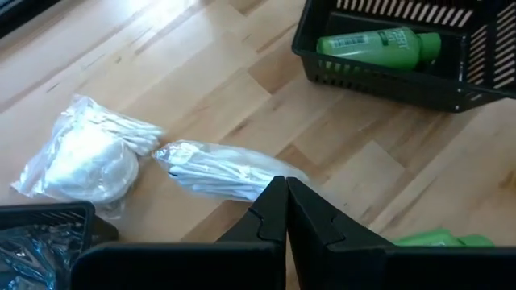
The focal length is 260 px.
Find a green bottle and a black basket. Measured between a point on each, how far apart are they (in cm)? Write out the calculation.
Green bottle: at (395, 48), depth ≈ 21.0 cm
Black basket: at (455, 17), depth ≈ 22.8 cm
Offset in the image plane ≈ 7.2 cm
Depth offset = 22.8 - 21.0 = 1.8 cm
Total distance = sqrt(offset in the image plane^2 + depth offset^2) = sqrt(7.2^2 + 1.8^2) = 7.4 cm
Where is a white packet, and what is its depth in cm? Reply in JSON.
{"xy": [83, 166], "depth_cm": 20.4}
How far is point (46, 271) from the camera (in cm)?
17.8
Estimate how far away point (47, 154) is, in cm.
22.2
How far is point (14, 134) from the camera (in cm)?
24.9
